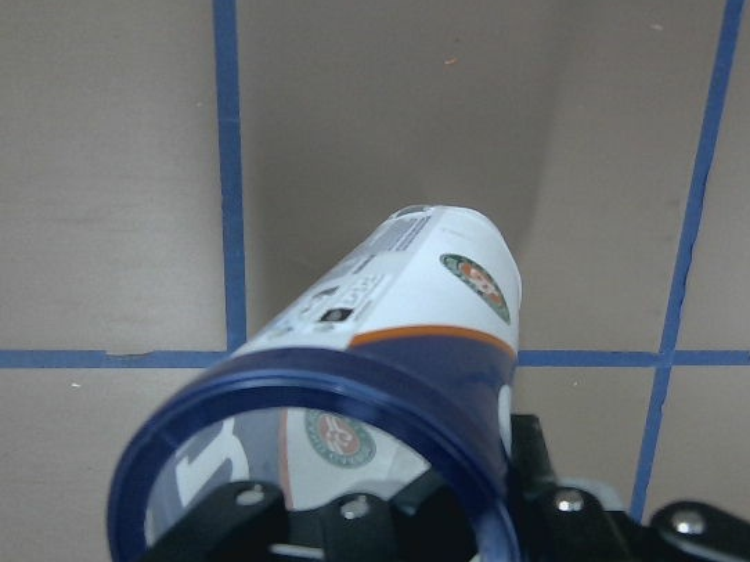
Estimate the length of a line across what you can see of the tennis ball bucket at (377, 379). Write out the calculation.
True span: about 7.3 cm
Edge pixels: (151, 417), (508, 417)
Apparent span = 508 - 151 = 357 px
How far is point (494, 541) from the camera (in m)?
0.121
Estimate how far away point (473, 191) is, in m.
0.326
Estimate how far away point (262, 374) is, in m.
0.116
